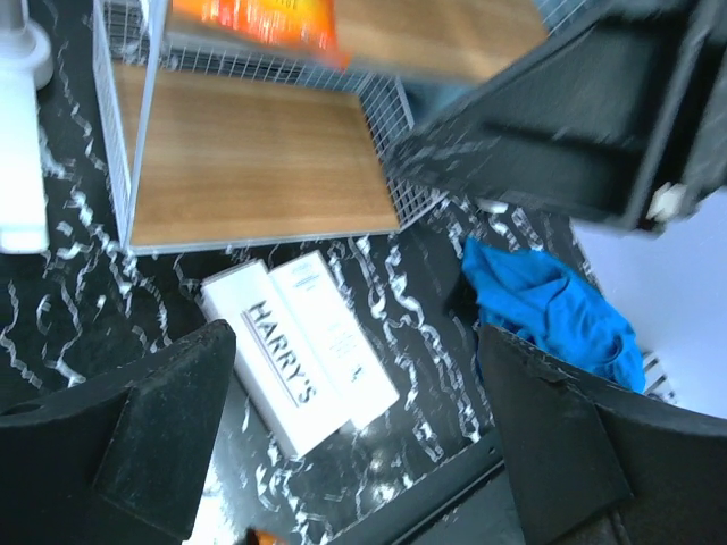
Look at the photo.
Question: lateral offset of the orange bag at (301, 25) from the end effector's fingertips. In cm, please.
Answer: 2.6 centimeters left

Question: how far till the fingertips are even with the orange bag
In cm, please.
Answer: Approximately 12.1 centimeters

